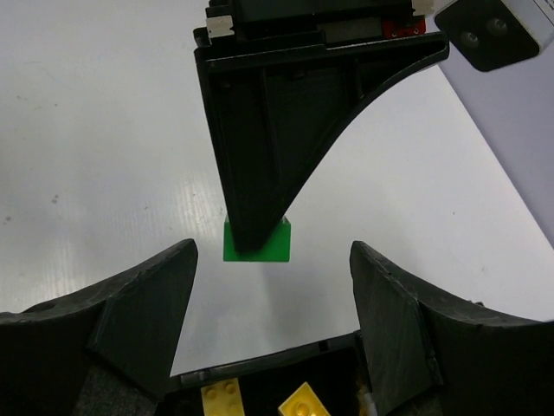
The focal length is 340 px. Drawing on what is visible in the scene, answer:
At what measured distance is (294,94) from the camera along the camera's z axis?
0.444 ft

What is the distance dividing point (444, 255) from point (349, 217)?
0.435 ft

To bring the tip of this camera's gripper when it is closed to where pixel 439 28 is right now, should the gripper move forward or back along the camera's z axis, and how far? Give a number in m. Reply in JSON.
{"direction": "forward", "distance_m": 0.022}

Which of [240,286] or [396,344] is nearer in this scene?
[396,344]

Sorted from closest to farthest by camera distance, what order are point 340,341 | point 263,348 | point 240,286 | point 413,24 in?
point 413,24, point 340,341, point 263,348, point 240,286

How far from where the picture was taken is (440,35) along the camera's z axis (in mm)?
127

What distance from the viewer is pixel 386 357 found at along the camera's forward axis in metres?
0.093

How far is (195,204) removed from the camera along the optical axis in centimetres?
36.3

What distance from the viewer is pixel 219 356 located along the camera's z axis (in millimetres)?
303

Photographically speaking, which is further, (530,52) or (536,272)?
(536,272)

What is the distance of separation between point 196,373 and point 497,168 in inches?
20.46

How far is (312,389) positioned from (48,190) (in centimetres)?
31.2

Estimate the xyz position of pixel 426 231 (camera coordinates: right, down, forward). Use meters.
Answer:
(0.182, 0.033, 0.433)

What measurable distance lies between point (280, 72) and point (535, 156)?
1.716 ft

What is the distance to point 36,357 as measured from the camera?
0.055 m

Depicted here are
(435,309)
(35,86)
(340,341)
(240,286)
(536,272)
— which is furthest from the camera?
(536,272)

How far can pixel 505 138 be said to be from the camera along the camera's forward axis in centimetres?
53.2

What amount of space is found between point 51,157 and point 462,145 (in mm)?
555

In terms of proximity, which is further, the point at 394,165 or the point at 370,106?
the point at 370,106

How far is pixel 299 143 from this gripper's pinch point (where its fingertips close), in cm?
4.7

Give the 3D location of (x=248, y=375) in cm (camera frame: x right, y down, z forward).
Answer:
(-3.2, 14.9, 29.6)

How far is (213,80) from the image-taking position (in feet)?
0.413

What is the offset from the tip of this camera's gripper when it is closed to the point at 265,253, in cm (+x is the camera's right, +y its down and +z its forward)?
(-0.4, 0.4, 1.3)

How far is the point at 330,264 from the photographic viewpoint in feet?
1.227

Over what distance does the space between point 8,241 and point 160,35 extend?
319mm

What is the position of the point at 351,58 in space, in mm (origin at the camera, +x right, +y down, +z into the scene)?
(25, -56, 128)

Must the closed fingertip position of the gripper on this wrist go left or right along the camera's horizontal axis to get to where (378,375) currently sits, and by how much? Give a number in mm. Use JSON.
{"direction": "right", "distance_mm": 34}
